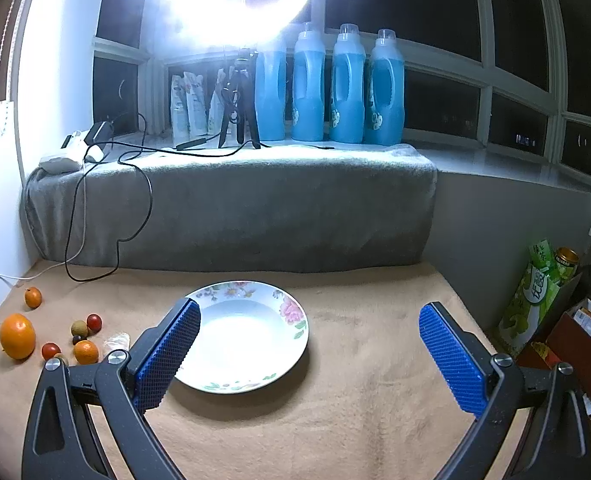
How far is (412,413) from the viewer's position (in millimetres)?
215

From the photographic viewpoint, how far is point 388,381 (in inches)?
9.98

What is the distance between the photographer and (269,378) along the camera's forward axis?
25.0 centimetres

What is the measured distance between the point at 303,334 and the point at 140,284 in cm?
30.2

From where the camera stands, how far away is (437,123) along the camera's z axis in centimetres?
85.2

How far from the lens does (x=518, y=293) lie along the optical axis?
0.49 metres

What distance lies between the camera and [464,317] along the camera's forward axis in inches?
12.57

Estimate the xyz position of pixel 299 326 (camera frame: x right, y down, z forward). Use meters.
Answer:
(0.004, 0.105, 0.310)

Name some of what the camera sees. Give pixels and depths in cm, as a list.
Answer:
- plate [297,342]: 29.1 cm

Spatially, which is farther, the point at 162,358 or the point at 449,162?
the point at 449,162

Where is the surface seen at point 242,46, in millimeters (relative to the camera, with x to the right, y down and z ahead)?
(-120, -412, 449)

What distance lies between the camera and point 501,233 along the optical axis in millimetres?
522

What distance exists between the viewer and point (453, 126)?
2.807 ft

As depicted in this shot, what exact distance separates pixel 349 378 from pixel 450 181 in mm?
412

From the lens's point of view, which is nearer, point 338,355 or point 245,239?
point 338,355

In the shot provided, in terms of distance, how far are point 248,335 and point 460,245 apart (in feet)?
1.63

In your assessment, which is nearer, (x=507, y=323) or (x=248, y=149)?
(x=248, y=149)

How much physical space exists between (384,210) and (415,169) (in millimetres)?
97
